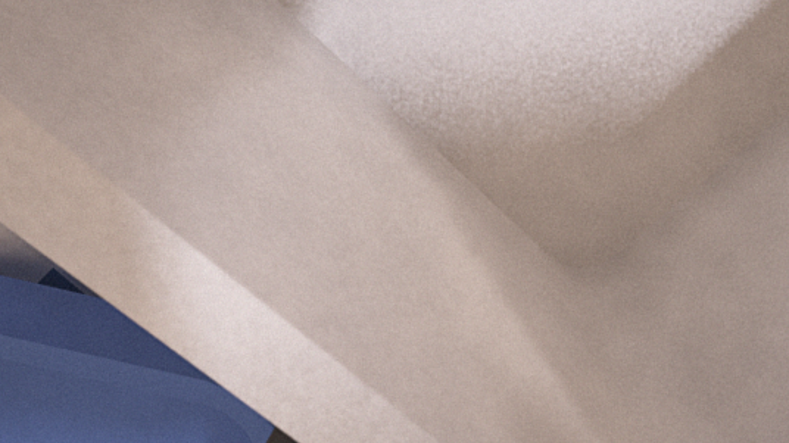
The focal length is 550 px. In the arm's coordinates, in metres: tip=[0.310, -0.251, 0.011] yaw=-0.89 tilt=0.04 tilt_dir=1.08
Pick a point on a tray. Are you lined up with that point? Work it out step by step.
Tray: at (90, 430)
Where the gripper would land: (488, 342)
Offset right in the image ≈ -0.102 m
Offset up in the image ≈ -0.024 m
Image right, in the arm's axes = (cos(yaw), sin(yaw)) = (cos(-0.89), sin(-0.89)) = (0.629, -0.777)
Image up, in the arm's axes = (-sin(yaw), cos(yaw)) = (0.777, 0.629)
Move = offset right × image right + offset up × image up = -0.102 × (0.629, -0.777) + (-0.024) × (0.777, 0.629) = (-0.083, 0.064) m
Goal = tip + move = (0.310, -0.251) + (-0.083, 0.064) = (0.227, -0.187) m
Length of the move = √((-0.083)² + 0.064²) = 0.105 m
Lined up (within 0.02 m)? 0.105 ≥ 0.02, so no
